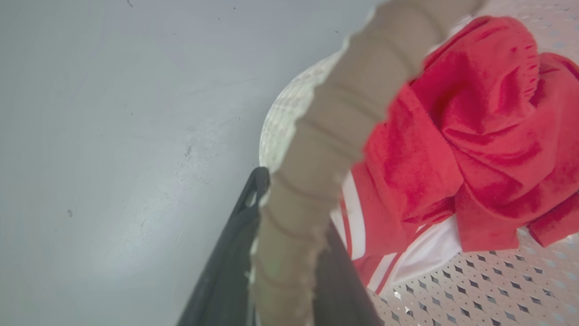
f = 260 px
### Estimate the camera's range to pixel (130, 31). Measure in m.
0.407 m

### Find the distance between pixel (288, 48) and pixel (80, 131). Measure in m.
0.375 m

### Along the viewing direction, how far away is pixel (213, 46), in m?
0.423 m

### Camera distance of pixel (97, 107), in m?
0.410 m

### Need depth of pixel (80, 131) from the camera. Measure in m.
0.409 m

